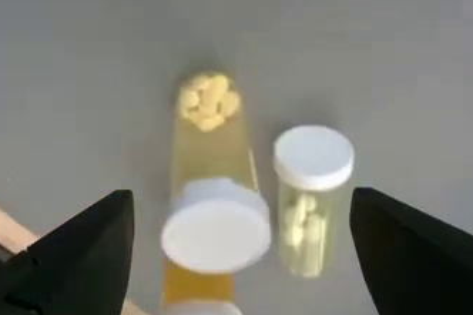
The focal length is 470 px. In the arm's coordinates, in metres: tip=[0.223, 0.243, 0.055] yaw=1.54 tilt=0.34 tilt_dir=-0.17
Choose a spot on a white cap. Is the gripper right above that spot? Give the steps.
White cap: at (217, 233)
Going straight down, the gripper lands at: (252, 216)
Offset right in the picture ≈ -0.008 m
Offset up in the picture ≈ -0.003 m
Picture right, in the arm's axes = (cos(yaw), sin(yaw)) = (cos(1.54), sin(1.54)) = (0.031, 1.000)
Picture up, in the arm's axes = (-sin(yaw), cos(yaw)) = (-1.000, 0.031)
Move = offset right × picture right + offset up × picture up = -0.008 × (0.031, 1.000) + (-0.003) × (-1.000, 0.031) = (0.003, -0.008) m
Goal = tip + move = (0.223, 0.243) + (0.003, -0.008) = (0.226, 0.235) m
Distance to move = √(0.003² + (-0.008)²) = 0.009 m
Lined up (within 0.02 m)? 0.009 < 0.02, so yes
